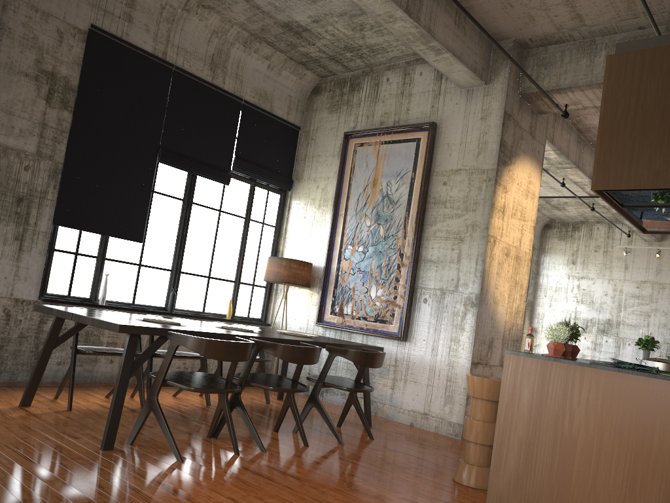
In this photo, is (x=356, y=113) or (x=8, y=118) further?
(x=356, y=113)

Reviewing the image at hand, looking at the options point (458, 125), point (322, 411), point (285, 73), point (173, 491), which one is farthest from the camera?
point (285, 73)

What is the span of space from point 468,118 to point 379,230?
6.52ft

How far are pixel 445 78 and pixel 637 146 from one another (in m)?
4.65

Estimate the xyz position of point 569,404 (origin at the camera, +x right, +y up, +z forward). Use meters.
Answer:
(1.64, -0.94, 4.05)

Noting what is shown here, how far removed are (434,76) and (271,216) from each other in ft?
11.2

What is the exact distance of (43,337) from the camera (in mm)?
6950

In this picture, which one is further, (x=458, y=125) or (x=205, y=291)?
(x=205, y=291)

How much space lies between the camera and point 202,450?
501 centimetres

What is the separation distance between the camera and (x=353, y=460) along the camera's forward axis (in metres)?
5.48

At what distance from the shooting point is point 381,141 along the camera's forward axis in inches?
346

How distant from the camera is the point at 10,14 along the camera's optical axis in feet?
21.2

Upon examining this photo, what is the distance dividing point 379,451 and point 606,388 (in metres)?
2.71

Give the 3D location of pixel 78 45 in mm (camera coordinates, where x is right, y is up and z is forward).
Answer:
(-3109, 2725, 7040)

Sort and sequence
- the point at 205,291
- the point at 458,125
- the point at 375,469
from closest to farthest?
1. the point at 375,469
2. the point at 458,125
3. the point at 205,291

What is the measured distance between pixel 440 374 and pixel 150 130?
16.7 feet

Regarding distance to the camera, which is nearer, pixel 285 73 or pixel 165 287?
pixel 165 287

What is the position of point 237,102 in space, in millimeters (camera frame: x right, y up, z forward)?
(-1501, 2588, 8959)

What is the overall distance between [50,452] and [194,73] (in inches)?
227

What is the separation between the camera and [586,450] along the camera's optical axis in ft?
12.9

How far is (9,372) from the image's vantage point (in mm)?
6687

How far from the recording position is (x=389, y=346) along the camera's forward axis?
8214mm

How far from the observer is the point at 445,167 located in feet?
26.5
